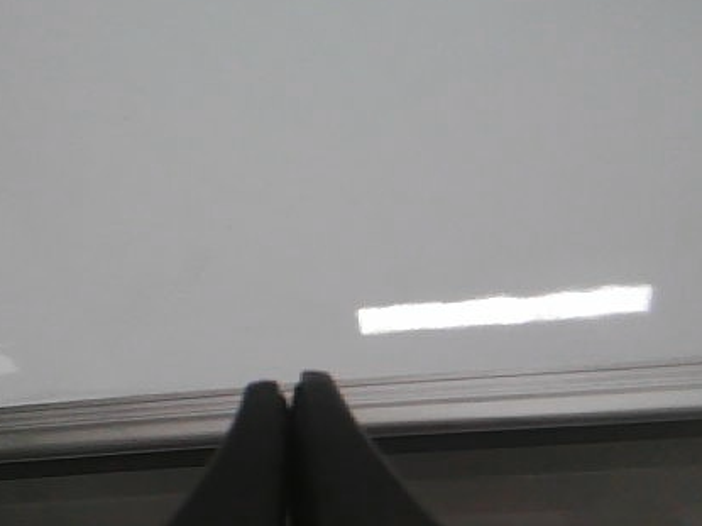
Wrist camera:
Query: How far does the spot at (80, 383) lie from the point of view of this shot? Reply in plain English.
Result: 33.4 cm.
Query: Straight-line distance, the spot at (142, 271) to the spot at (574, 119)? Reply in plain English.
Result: 18.1 cm
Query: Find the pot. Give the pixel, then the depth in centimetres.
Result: I don't see any pot in this image.
